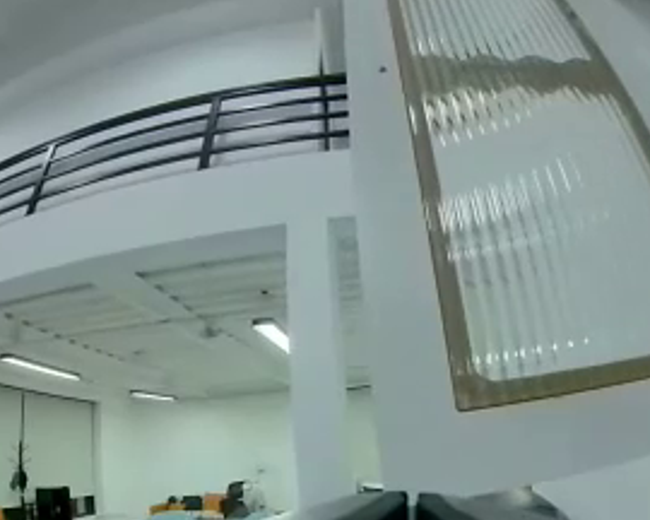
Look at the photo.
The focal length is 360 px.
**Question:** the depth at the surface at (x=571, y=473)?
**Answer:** approximately 5.7 in

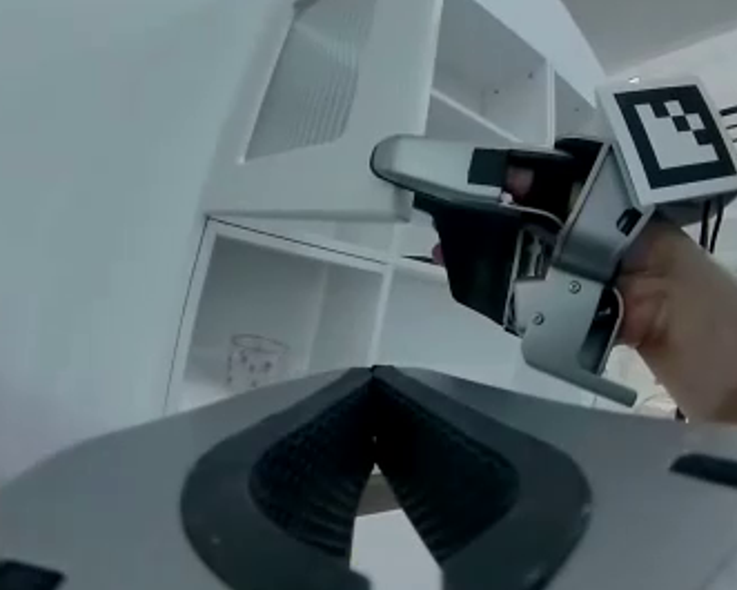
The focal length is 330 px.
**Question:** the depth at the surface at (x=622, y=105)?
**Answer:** approximately 4.6 in

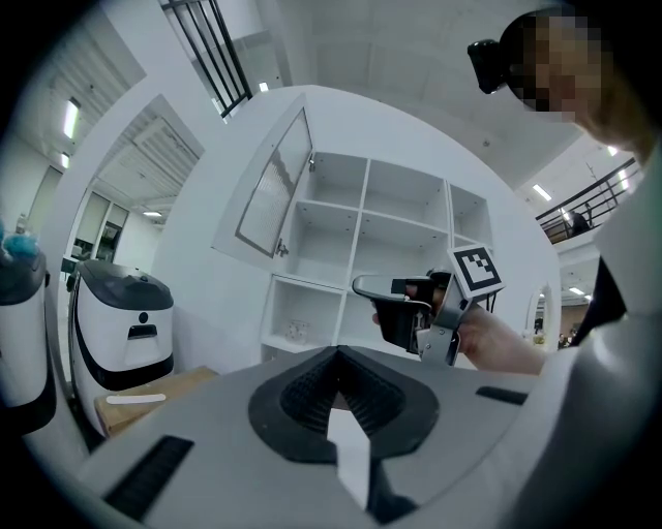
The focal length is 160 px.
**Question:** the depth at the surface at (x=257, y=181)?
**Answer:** approximately 13.9 in

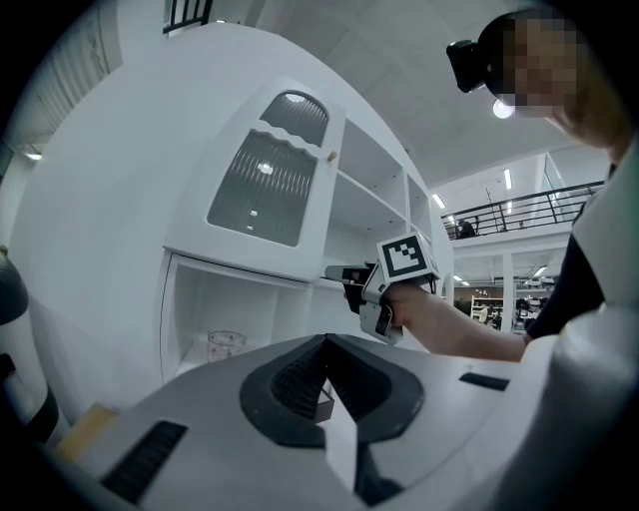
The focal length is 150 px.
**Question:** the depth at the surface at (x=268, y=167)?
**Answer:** approximately 11.2 in

